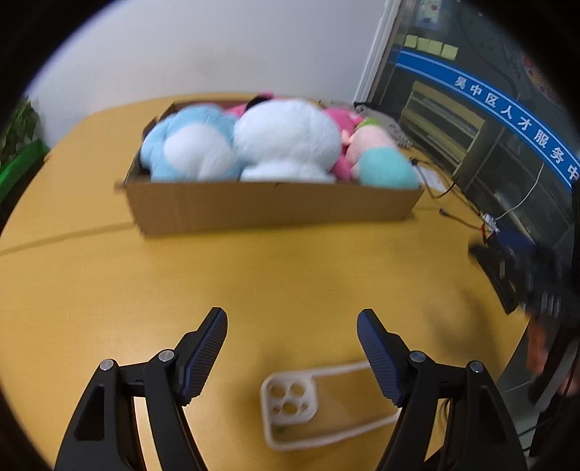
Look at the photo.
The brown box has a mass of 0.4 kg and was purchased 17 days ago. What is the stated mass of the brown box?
The stated mass of the brown box is 0.4 kg.
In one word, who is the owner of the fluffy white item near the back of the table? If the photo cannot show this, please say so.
Unknown
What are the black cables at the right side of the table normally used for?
Carrying electrical power or data
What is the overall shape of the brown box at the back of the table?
The brown box is rectangular.
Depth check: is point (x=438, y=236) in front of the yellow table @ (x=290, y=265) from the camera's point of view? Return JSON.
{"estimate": false}
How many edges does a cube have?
Twelve edges
